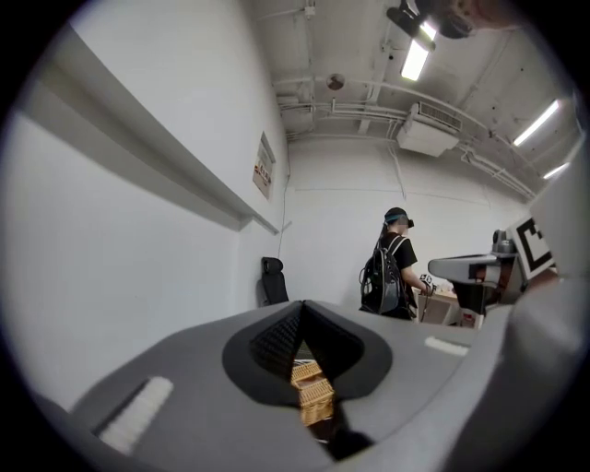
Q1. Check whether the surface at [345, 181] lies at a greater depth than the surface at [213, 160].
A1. yes

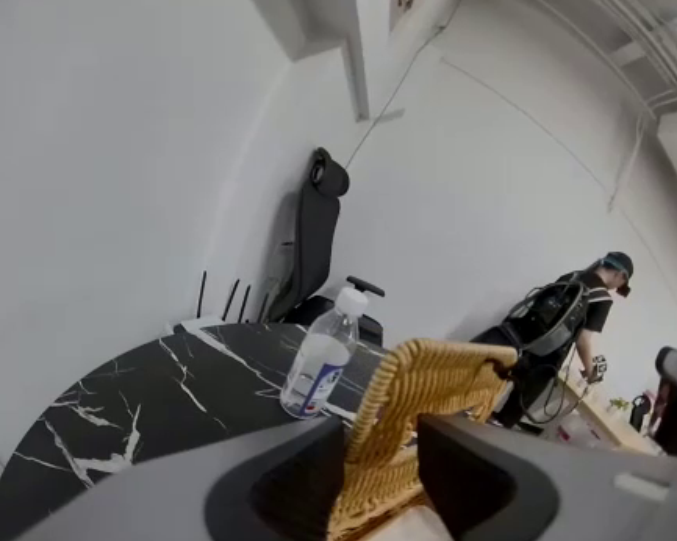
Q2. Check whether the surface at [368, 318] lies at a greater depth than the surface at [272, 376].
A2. yes

